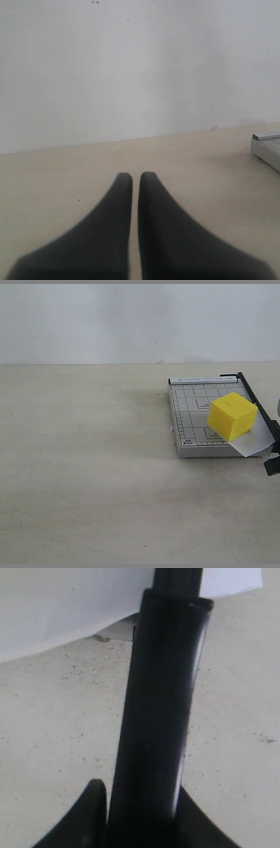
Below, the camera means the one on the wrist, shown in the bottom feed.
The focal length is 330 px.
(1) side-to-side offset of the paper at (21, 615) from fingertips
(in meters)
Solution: left: 0.040 meters
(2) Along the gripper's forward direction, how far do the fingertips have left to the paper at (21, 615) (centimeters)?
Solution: about 2.6 centimeters
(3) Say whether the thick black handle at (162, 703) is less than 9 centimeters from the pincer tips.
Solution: yes
